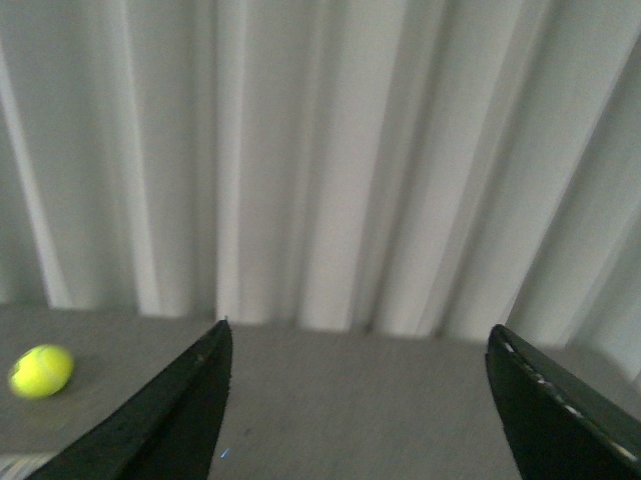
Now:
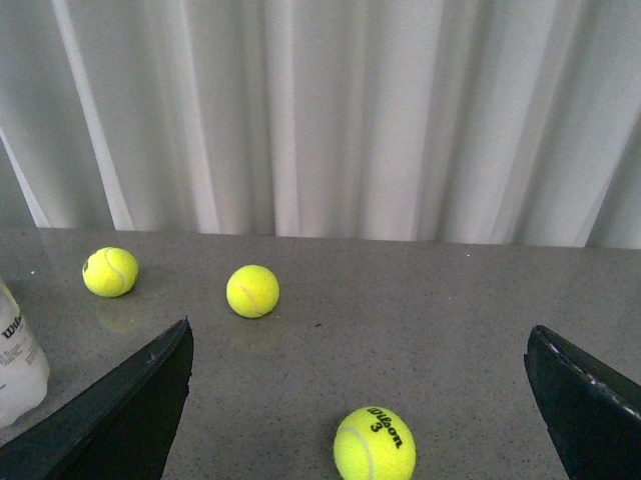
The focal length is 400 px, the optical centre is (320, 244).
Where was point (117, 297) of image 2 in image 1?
[49, 396]
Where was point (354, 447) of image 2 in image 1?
out of view
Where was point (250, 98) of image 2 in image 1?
[200, 197]
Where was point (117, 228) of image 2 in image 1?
[53, 305]
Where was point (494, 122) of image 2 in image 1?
[422, 236]
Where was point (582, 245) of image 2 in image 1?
hidden
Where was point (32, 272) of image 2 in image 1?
out of view
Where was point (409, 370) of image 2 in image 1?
out of view
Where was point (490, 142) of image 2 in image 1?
[418, 252]
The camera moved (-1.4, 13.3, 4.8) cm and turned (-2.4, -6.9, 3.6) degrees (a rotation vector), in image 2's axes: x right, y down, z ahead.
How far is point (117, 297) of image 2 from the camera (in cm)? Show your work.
In image 1: (49, 396)
Lens distortion: small
With the camera's turn undone = (49, 396) rotated by (2.4, 6.9, -3.6) degrees = (126, 381)
Shift in y = 381 - 297 = 84 px
Pixels from centre = 381 - 244 = 137 px
Depth = (focal length × move down - pixels from centre × move ahead) / shift = (400 × 13.3 - 137 × 4.8) / 84 = (5320 - 657.6) / 84 = 4662.4 / 84 = 55.5 cm
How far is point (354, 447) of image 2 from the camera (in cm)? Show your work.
In image 1: out of view, so can't triangulate
Estimated depth ≈ 31.6 cm
